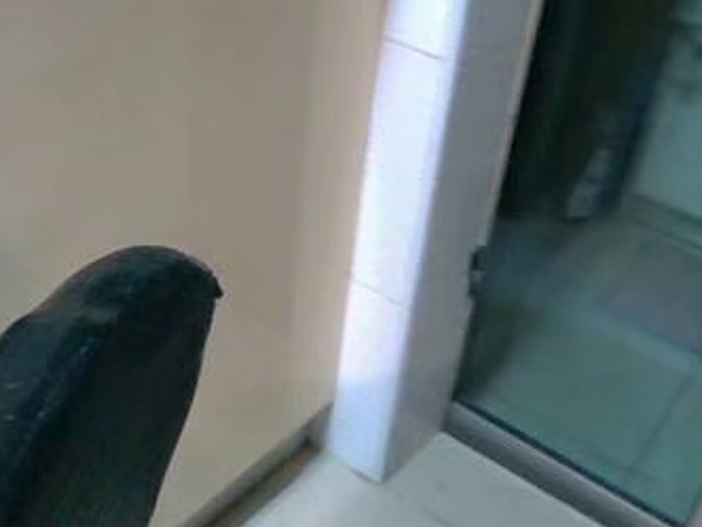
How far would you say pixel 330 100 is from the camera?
747mm

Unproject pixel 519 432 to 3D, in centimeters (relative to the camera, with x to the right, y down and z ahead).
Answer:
(21.3, 21.3, 108.0)

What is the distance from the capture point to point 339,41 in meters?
0.72

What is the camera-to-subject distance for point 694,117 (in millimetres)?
804

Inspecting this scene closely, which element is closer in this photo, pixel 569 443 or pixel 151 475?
pixel 151 475

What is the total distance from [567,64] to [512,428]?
47.5 cm

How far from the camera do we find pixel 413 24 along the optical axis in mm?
735

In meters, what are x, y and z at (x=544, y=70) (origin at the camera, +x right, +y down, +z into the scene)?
(0.196, -0.195, 0.845)

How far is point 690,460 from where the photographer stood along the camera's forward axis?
94.6 cm

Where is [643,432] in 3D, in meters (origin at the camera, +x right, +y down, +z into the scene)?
(0.339, 0.196, 0.976)

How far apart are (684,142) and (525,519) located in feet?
1.58

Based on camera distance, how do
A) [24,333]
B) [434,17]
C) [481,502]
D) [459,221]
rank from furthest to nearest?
[481,502]
[459,221]
[434,17]
[24,333]

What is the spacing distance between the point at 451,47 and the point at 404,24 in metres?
0.05

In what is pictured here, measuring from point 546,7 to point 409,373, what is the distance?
1.367 ft

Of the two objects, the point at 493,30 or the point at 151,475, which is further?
the point at 493,30

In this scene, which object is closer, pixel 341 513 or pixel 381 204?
pixel 381 204

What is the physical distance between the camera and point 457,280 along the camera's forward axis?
3.036ft

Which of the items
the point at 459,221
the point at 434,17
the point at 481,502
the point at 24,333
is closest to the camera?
the point at 24,333

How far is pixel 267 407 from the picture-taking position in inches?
35.86

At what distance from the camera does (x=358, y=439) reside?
1.03 metres

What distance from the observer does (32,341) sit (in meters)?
0.07

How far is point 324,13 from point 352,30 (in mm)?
42
